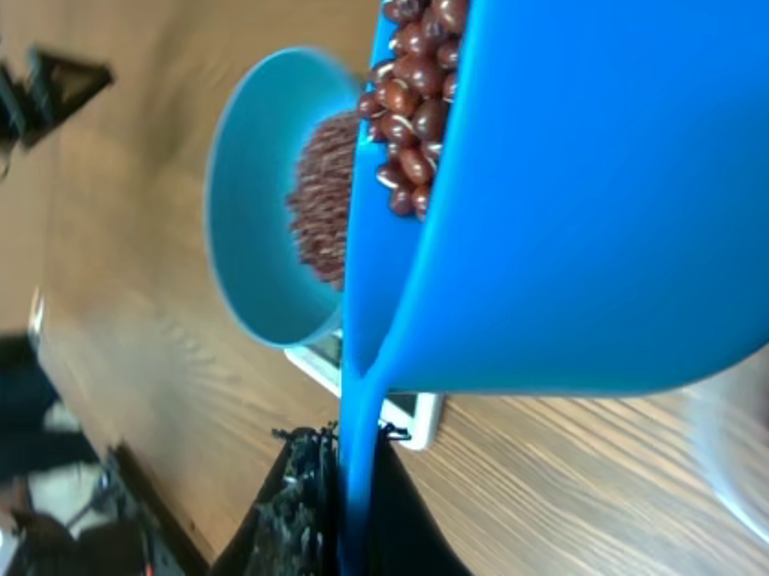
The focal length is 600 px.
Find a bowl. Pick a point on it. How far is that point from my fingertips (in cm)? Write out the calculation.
Where the fingertips would meet: at (353, 462), depth ≈ 9.5 cm
Bowl: at (296, 88), depth ≈ 37.2 cm
Ahead = object depth - fingertip depth = 37.2 - 9.5 = 27.7 cm
Right of the fingertips ≈ -3.6 cm
Down from the fingertips ≈ -13.1 cm
Total distance = √(ahead² + right² + down²) = √(27.7² + (-3.6)² + (-13.1)²) = 30.9 cm
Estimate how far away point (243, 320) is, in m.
0.355
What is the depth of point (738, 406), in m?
0.254
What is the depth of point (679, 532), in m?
0.270
